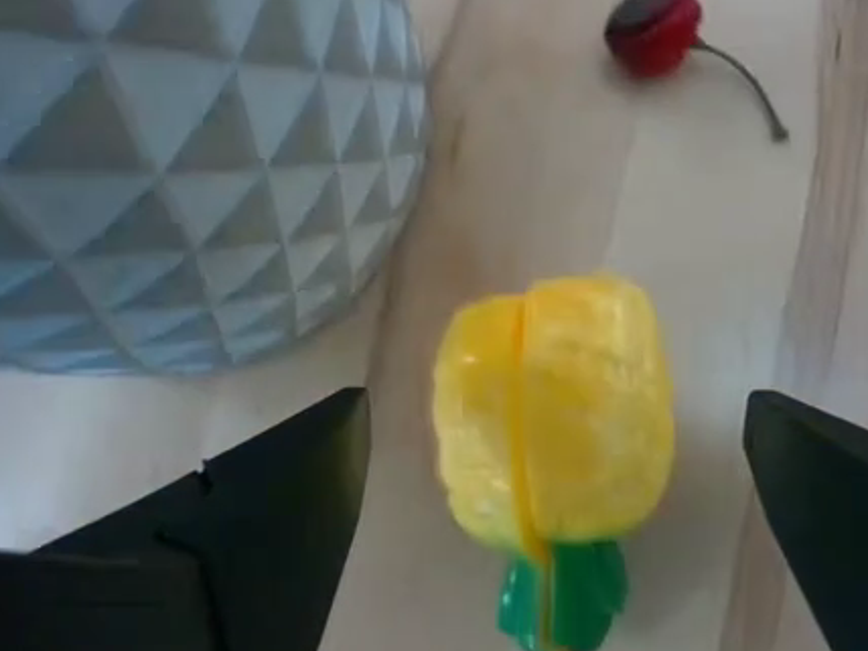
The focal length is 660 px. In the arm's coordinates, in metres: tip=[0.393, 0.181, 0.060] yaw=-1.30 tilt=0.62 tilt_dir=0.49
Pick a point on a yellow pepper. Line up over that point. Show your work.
Yellow pepper: at (552, 428)
Spot straight below the gripper: (563, 419)
Gap right in the picture ≈ -0.001 m
Gap up in the picture ≈ -0.002 m
Picture right, in the arm's axes = (cos(yaw), sin(yaw)) = (cos(-1.30), sin(-1.30)) = (0.267, -0.964)
Picture up, in the arm's axes = (-sin(yaw), cos(yaw)) = (0.964, 0.267)
Move = gap right × picture right + gap up × picture up = -0.001 × (0.267, -0.964) + (-0.002) × (0.964, 0.267) = (-0.002, 0.000) m
Goal = tip + move = (0.393, 0.181) + (-0.002, 0.000) = (0.391, 0.181) m
Length of the move = √((-0.002)² + 0.000²) = 0.002 m
Lined up to begin with (within 0.02 m)? 0.002 < 0.02, so yes
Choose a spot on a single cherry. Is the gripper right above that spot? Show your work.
Single cherry: at (656, 31)
Spot straight below the gripper: (563, 419)
Gap right in the picture ≈ 0.023 m
Gap up in the picture ≈ 0.092 m
Picture right, in the arm's axes = (cos(yaw), sin(yaw)) = (cos(-1.30), sin(-1.30)) = (0.267, -0.964)
Picture up, in the arm's axes = (-sin(yaw), cos(yaw)) = (0.964, 0.267)
Move = gap right × picture right + gap up × picture up = 0.023 × (0.267, -0.964) + 0.092 × (0.964, 0.267) = (0.095, 0.002) m
Goal = tip + move = (0.393, 0.181) + (0.095, 0.002) = (0.488, 0.183) m
Length of the move = √(0.095² + 0.002²) = 0.095 m
Lined up (within 0.02 m)? 0.095 ≥ 0.02, so no
